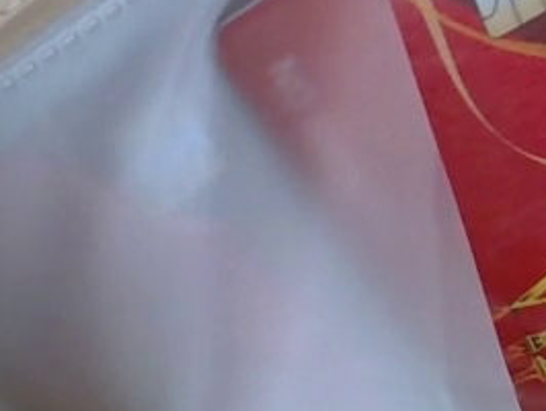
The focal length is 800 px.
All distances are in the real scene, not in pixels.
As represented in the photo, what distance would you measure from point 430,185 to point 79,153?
0.040 m

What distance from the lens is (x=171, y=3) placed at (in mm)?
75

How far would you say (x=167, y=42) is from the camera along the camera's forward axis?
0.075 meters

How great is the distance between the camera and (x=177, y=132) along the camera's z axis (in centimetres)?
7.9

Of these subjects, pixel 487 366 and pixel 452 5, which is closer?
pixel 452 5

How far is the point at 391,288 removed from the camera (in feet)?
0.329

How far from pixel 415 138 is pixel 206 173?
0.076 ft

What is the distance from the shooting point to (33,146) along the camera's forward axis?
0.234ft

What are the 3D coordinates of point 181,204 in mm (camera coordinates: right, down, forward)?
(-9, 0, 81)

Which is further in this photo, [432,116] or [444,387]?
[444,387]

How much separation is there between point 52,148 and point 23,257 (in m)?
0.011

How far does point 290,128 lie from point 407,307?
31mm

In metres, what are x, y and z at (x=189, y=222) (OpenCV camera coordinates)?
(-0.009, 0.002, 0.083)

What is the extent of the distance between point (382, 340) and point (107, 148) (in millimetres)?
46

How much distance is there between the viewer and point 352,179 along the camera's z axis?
3.56 inches

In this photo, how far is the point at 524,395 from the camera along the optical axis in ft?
0.383

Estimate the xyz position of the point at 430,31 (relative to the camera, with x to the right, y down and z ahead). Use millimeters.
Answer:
(15, -17, 81)

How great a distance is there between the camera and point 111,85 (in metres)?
0.073

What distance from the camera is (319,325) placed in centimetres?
9.7
